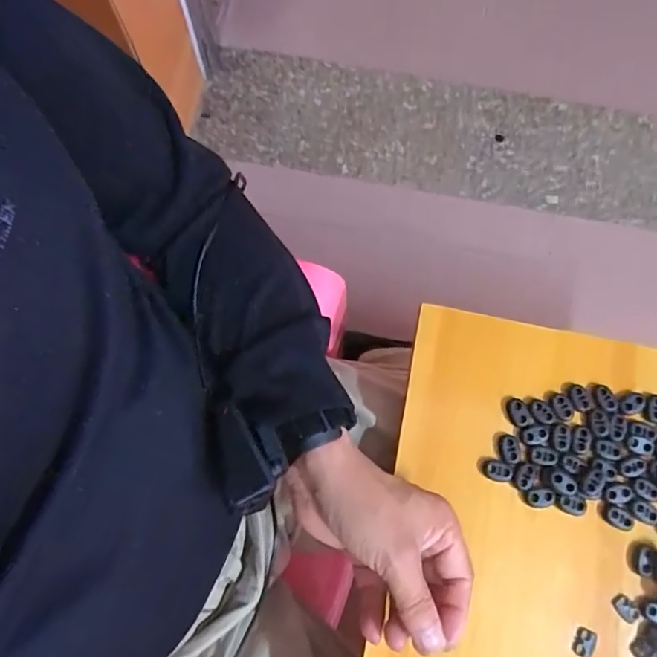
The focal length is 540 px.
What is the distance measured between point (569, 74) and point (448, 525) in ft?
4.245

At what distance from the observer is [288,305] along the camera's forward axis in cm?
38.6

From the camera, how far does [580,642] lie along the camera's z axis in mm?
375

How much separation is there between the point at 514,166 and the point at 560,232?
152mm

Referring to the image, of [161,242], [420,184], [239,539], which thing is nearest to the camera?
[161,242]

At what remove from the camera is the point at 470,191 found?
1020mm

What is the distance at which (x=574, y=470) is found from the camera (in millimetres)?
400

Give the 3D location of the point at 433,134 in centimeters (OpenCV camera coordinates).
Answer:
(19.4, -35.7, 99.9)

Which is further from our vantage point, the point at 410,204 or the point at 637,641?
the point at 410,204

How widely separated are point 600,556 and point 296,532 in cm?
25.4

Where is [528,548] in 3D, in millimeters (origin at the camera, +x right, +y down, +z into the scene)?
(146, 160, 395)

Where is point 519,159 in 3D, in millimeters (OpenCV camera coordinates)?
(358, -318, 1018)

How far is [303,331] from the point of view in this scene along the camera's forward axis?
0.380 m

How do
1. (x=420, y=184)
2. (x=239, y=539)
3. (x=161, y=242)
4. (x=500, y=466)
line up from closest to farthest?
(x=161, y=242) → (x=500, y=466) → (x=239, y=539) → (x=420, y=184)

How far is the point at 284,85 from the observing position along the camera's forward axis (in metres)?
1.018

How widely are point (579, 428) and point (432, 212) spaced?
671 millimetres

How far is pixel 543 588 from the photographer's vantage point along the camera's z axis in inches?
15.40

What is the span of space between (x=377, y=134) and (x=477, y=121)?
193mm

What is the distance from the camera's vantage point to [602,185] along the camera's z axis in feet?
3.399

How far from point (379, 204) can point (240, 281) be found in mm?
693

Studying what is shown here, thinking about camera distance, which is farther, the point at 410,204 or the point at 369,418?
the point at 410,204

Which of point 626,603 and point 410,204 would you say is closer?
point 626,603

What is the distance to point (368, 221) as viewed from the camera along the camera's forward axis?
1.048 m
